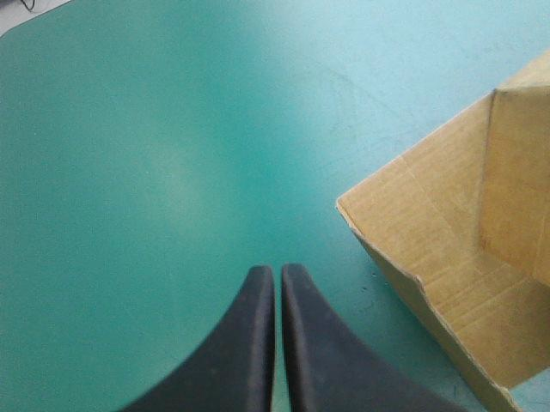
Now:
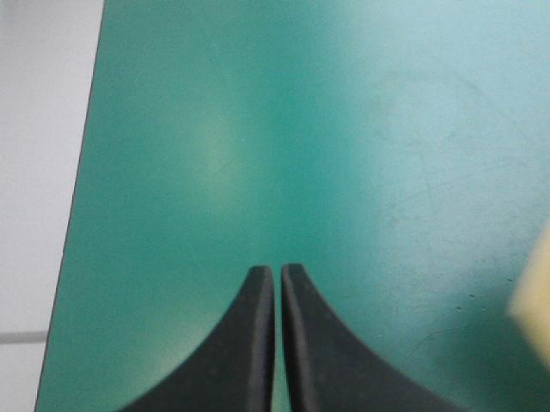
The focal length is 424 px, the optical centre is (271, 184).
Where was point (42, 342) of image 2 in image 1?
out of view
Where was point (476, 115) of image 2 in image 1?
[351, 105]
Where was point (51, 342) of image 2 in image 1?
out of view
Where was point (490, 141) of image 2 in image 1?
[366, 126]
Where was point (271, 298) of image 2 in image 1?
on the gripper
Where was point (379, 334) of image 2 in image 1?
hidden
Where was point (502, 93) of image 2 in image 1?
[369, 80]
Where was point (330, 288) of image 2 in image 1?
hidden
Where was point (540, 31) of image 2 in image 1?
[393, 16]
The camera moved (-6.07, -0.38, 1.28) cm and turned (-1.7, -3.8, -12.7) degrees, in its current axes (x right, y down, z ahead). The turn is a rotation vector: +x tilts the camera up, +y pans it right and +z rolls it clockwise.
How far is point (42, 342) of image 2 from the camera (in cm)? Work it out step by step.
Same point in image 1: out of view, so can't triangulate
Depth ≈ 39.1 cm
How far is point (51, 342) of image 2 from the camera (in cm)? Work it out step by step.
Same point in image 1: out of view, so can't triangulate
Depth ≈ 38.8 cm
